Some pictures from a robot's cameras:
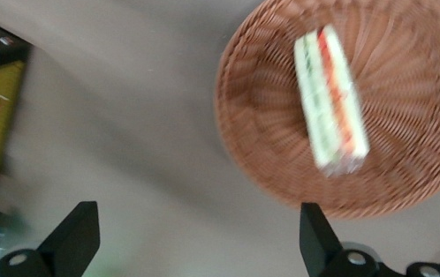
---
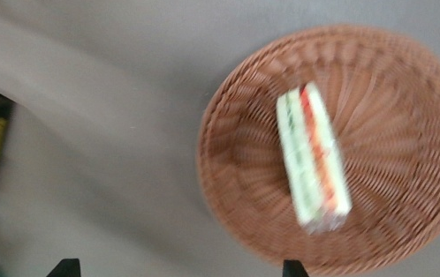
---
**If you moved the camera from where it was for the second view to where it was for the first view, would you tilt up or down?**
Down.

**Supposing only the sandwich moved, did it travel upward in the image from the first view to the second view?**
No.

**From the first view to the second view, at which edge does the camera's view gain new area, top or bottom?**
Top.

